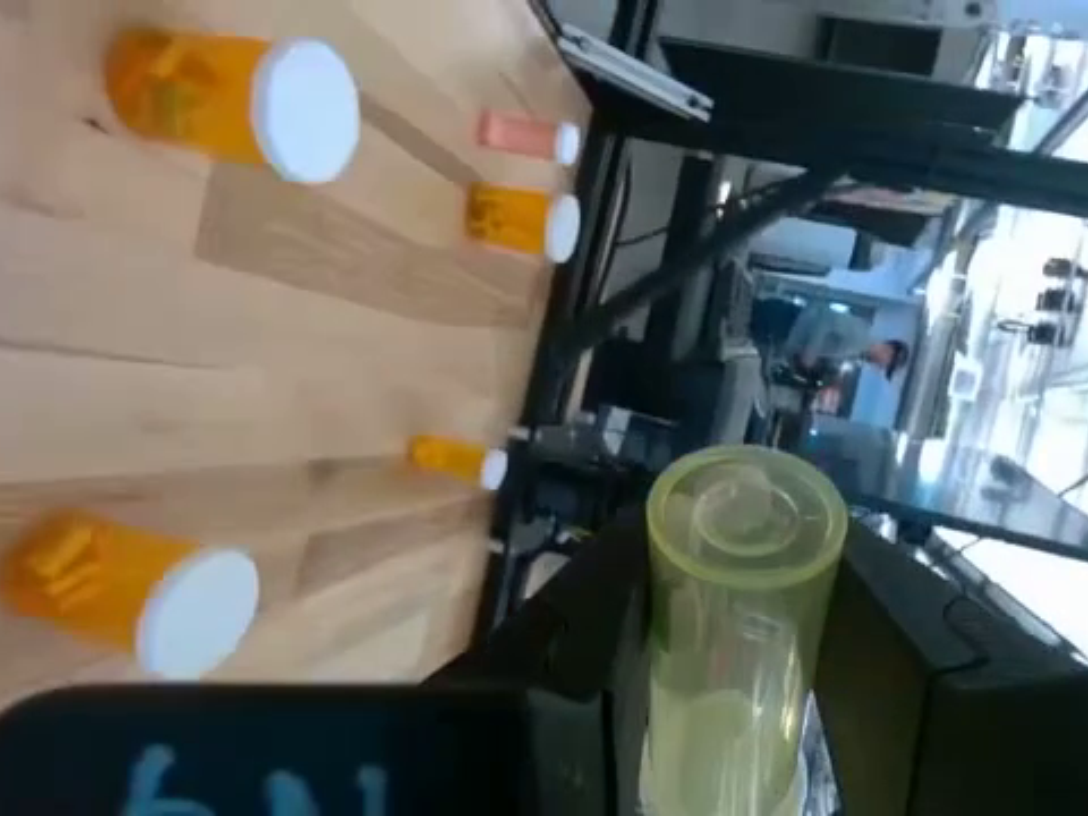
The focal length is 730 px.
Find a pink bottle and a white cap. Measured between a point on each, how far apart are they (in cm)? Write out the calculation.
Pink bottle: pixel (547, 139), depth ≈ 48.4 cm
White cap: pixel (304, 89), depth ≈ 23.5 cm
Offset across the image ≈ 8.9 cm
Depth offset = 48.4 − 23.5 = 24.9 cm
Distance = √(offset across the image² + depth offset²) = √(8.9² + 24.9²) = 26.4 cm
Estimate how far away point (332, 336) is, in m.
0.388
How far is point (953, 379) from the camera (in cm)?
433.4
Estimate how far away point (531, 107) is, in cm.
55.8
